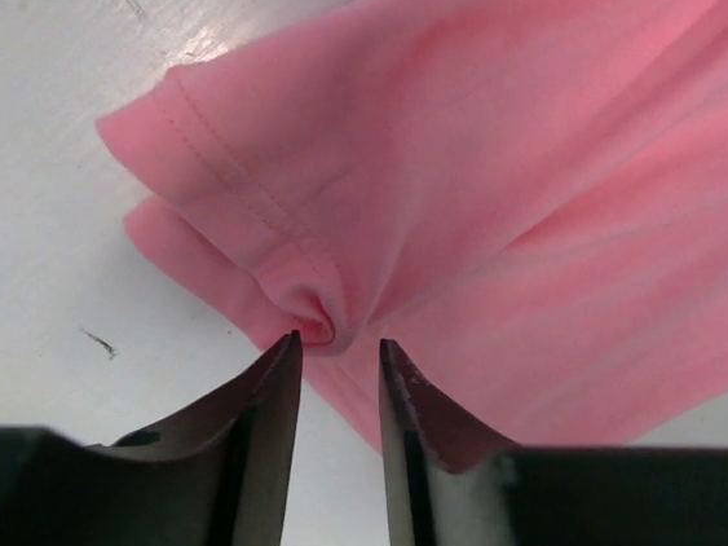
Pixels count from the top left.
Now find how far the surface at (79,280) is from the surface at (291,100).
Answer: about 89mm
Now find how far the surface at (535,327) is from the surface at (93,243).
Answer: about 150mm
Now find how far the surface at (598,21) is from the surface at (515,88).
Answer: about 27mm
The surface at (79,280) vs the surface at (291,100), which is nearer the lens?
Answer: the surface at (291,100)
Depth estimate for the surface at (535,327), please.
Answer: about 181mm
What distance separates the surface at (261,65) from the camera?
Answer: about 128mm
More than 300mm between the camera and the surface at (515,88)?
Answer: no
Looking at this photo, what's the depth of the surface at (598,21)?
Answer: about 138mm
